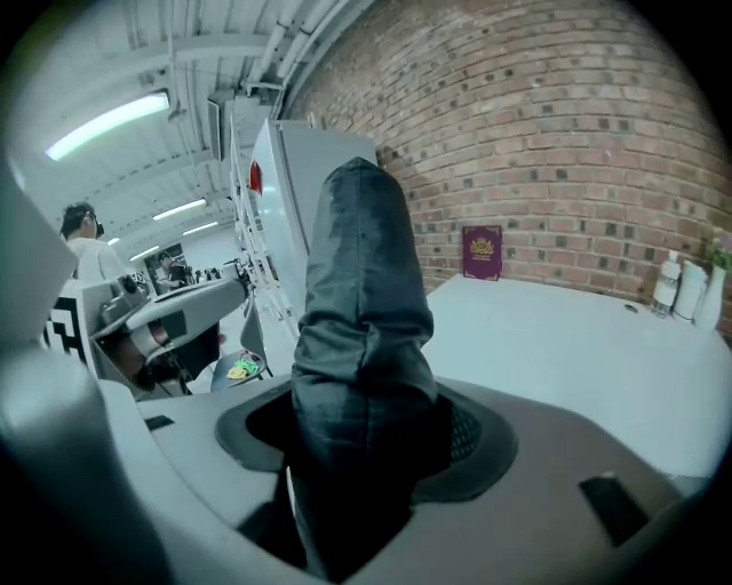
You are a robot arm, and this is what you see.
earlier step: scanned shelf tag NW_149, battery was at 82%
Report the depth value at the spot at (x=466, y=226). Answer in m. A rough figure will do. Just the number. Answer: 0.64
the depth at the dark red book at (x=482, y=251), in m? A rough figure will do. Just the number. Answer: 0.62
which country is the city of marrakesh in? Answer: morocco
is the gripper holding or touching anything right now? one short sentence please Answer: it doesn't look like it's holding anything.
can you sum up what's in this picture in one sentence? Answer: it's a fisheye view of a workshop-like room with a dark fabric-covered robot part in the middle, a white table by a brick wall with a purple-red book and some bottles on it, and people and equipment off to the left.
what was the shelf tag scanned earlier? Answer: it was NW_149
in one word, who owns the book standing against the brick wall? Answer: unknown
